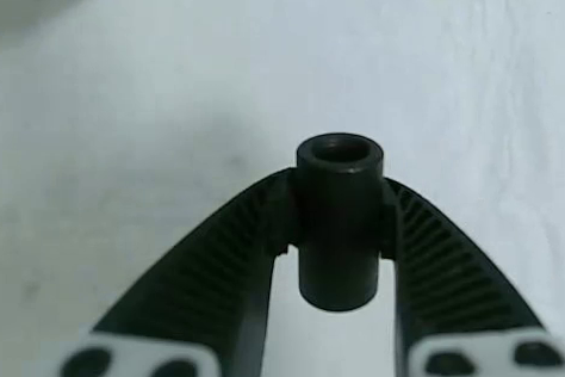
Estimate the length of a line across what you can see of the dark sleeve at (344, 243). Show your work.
Real size ≈ 4.4 cm
Edges: (340, 132), (347, 310)
Size in the image = √((347 − 340)² + (310 − 132)²) = 178 px
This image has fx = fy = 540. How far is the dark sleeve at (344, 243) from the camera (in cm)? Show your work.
Depth = focal length × real size ÷ size in the image = 540 × 4.4 ÷ 178 = 13.3 cm
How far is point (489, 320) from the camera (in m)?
0.084
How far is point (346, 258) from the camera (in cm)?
12.7
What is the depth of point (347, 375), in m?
0.165
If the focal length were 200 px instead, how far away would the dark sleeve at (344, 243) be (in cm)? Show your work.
Depth = focal length × real size ÷ size in the image = 200 × 4.4 ÷ 178 = 4.9 cm
